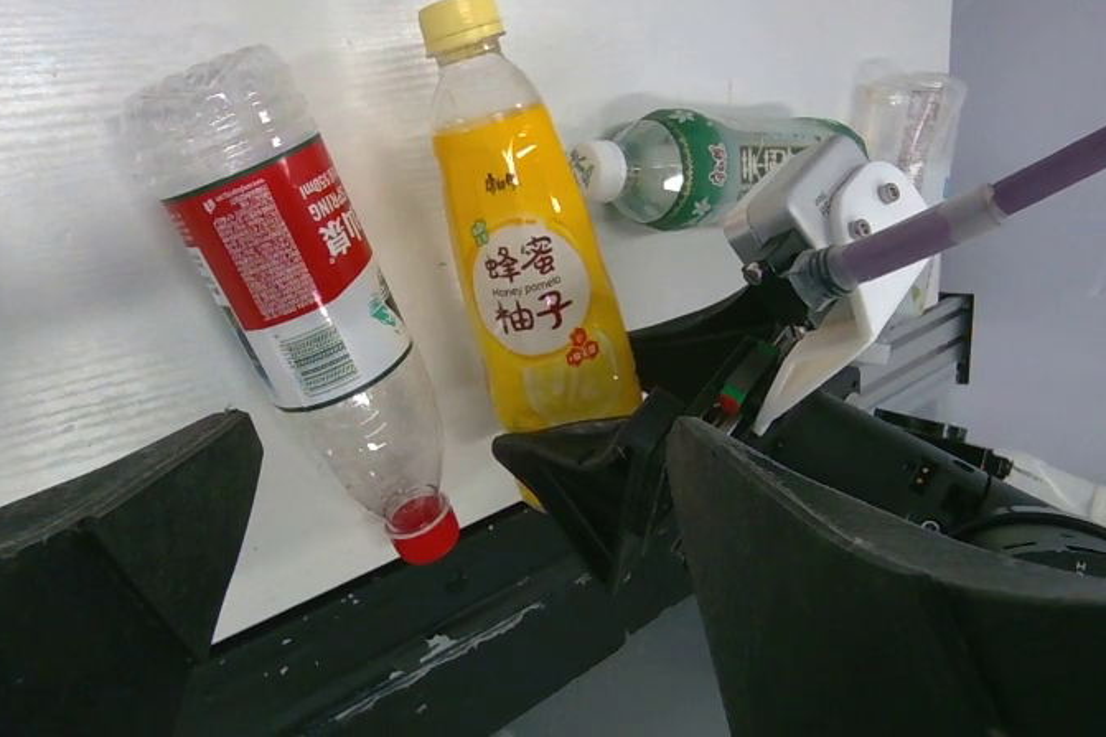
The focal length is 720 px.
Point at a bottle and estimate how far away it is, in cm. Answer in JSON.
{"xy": [223, 142], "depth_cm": 23.4}
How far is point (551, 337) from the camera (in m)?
0.283
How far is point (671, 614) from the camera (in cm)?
51.1
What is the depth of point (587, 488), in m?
0.268
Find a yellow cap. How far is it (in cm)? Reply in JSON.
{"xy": [460, 20], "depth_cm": 26.5}
